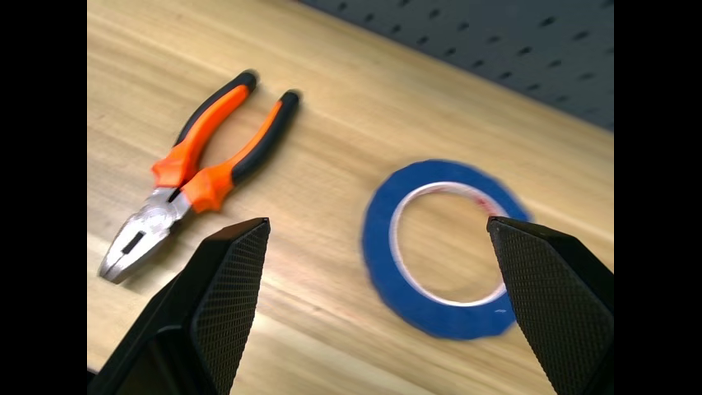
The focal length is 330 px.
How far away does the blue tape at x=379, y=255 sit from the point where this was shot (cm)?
19.6 centimetres
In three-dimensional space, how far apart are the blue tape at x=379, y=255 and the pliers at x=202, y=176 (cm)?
11.2 centimetres
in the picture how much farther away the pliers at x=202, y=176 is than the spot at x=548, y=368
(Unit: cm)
10.8 centimetres
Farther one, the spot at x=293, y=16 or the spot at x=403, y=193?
the spot at x=293, y=16
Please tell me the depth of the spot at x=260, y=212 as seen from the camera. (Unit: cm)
19.4 centimetres
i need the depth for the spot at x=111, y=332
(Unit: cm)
15.7 centimetres
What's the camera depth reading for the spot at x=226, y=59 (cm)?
23.6 centimetres
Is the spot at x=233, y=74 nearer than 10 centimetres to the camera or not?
no
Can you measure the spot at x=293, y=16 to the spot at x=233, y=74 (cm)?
7.8 centimetres
